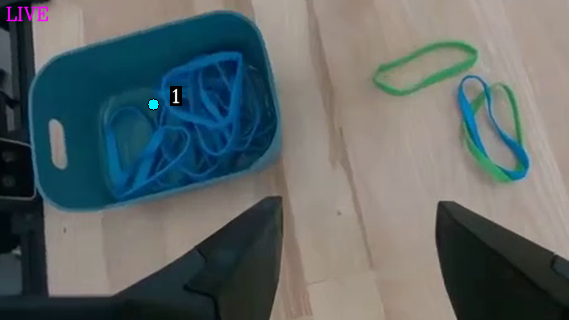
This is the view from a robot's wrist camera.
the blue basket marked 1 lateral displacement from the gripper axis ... Left 6 inches
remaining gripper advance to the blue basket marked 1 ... 8 inches
